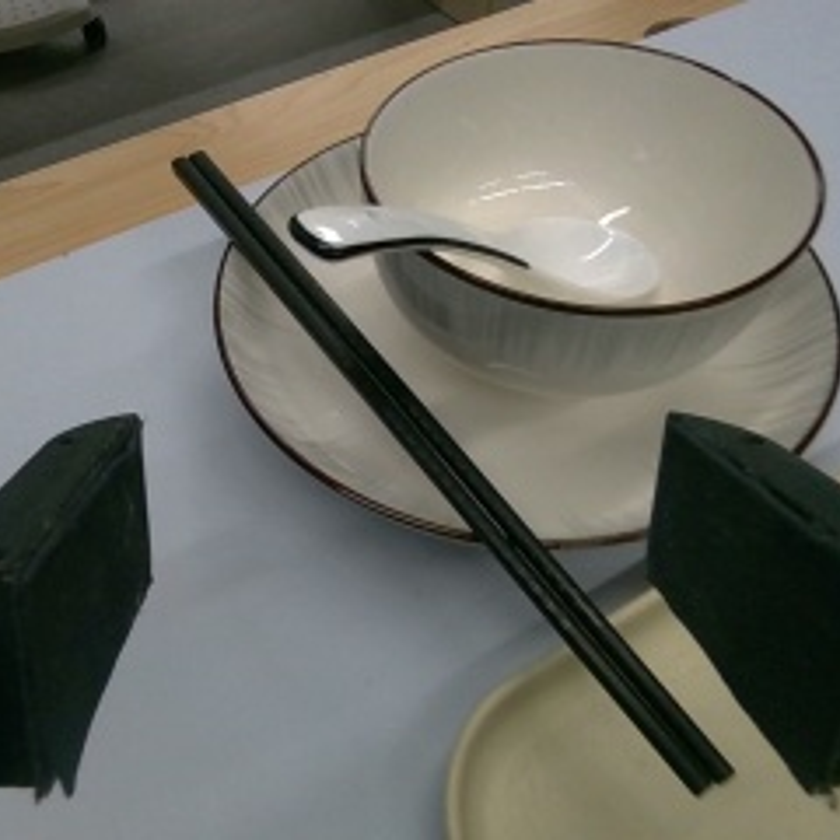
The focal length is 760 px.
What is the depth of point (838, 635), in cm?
6.9
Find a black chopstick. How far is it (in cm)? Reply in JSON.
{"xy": [680, 743], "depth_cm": 14.0}
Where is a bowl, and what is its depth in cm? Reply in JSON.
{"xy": [607, 134], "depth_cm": 22.7}
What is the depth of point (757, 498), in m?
0.080
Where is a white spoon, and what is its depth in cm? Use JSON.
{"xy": [596, 267], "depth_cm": 22.7}
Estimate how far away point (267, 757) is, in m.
0.180
